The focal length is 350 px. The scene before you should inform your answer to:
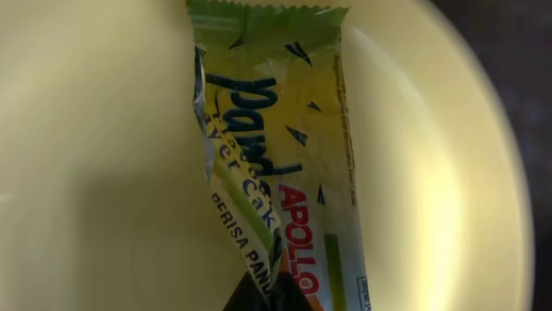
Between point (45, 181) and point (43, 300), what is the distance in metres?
0.033

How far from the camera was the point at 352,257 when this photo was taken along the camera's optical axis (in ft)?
0.333

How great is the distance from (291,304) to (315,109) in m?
0.058

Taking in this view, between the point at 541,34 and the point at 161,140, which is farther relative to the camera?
the point at 541,34

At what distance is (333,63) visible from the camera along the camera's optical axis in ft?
0.362

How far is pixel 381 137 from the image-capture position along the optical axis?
0.122 metres

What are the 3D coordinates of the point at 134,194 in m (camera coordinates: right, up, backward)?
(-0.042, -0.012, -0.101)

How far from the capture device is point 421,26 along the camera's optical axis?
0.358 feet

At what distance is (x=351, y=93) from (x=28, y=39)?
94 millimetres

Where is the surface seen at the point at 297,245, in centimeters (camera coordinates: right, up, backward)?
(0.6, -2.6, -9.8)

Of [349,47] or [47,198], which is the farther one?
[349,47]

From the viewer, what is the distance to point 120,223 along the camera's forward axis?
3.92 inches

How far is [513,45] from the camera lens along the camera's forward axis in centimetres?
15.2

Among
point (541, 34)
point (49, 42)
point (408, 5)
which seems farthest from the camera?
point (541, 34)

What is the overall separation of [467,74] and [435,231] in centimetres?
5.5

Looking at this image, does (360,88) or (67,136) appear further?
(360,88)

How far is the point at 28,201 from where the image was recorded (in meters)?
0.092

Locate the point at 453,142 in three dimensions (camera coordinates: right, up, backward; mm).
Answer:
(60, 4, -119)

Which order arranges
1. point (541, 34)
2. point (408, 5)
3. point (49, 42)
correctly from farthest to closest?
point (541, 34)
point (408, 5)
point (49, 42)

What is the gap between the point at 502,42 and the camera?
0.150 metres

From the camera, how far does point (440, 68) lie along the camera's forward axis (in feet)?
0.372

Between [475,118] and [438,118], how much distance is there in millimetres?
11
